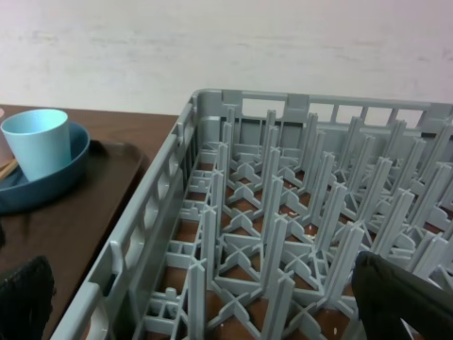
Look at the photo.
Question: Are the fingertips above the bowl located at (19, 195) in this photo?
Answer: No

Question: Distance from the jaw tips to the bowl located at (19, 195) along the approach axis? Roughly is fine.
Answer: Around 9 in

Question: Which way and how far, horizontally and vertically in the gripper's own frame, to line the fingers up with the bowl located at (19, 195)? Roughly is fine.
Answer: Left by 8 in, down by 4 in

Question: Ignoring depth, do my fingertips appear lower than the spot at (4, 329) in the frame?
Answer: No

